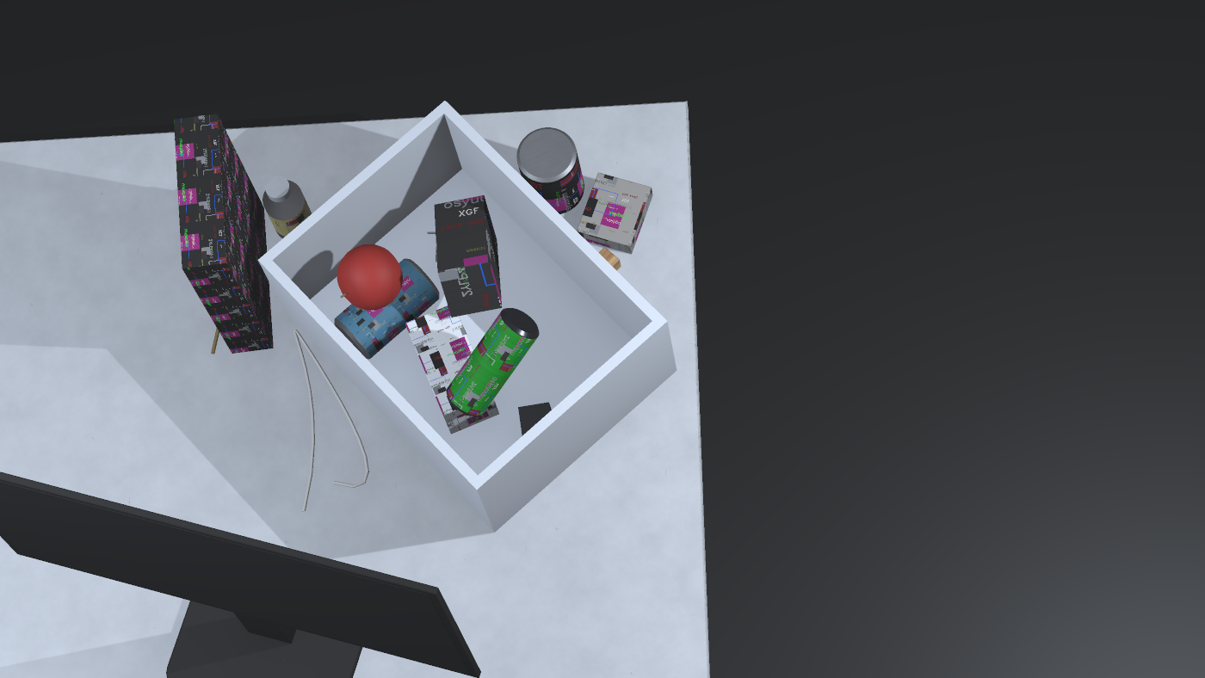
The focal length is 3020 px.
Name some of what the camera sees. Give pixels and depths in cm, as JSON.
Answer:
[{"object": "box", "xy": [614, 212], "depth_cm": 374.9}]

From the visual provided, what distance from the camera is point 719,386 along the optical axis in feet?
14.326

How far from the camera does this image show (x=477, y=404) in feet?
11.747

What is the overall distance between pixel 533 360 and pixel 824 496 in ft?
2.400

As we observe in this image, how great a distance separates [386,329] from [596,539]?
0.365m

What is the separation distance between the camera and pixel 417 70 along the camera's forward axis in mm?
4589

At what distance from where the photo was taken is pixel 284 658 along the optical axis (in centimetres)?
360.3

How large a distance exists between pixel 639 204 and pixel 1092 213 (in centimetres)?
94.0

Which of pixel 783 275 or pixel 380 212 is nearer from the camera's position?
pixel 380 212

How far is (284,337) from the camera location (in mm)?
3759

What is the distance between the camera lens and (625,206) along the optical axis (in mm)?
3751

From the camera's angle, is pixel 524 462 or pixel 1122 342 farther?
pixel 1122 342

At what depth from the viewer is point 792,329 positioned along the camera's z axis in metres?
4.388

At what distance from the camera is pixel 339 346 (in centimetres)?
356.9

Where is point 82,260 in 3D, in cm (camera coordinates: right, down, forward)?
(-65.9, -10.0, 382.1)

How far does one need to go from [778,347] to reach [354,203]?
926mm

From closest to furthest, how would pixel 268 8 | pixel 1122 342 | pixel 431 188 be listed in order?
1. pixel 431 188
2. pixel 1122 342
3. pixel 268 8

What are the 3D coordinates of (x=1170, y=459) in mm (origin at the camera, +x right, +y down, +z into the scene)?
(803, 170, 4269)
